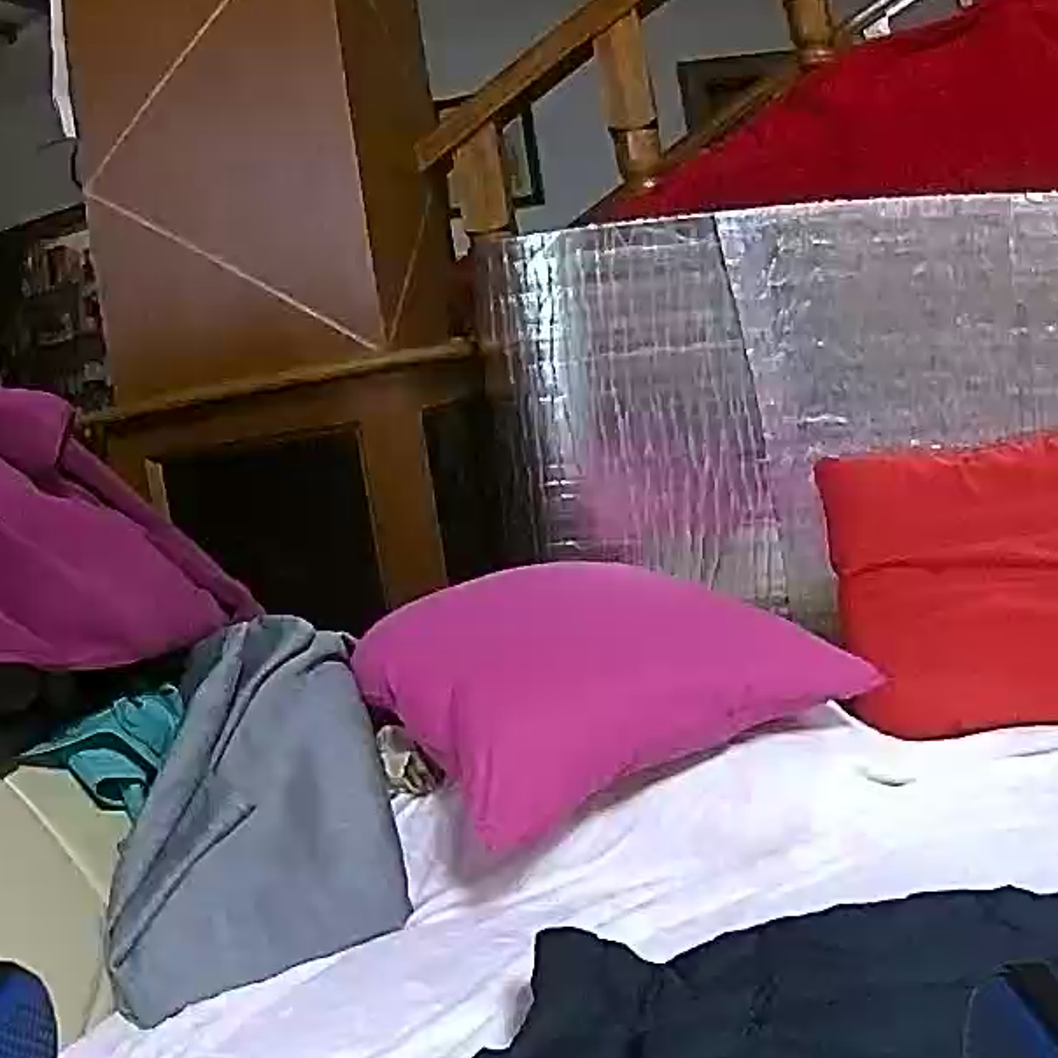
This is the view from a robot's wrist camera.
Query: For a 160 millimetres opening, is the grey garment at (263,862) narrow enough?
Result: no
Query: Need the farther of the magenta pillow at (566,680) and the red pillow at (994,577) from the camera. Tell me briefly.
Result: I'd go with the red pillow.
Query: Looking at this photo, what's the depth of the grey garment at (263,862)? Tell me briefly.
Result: Close to 870 millimetres.
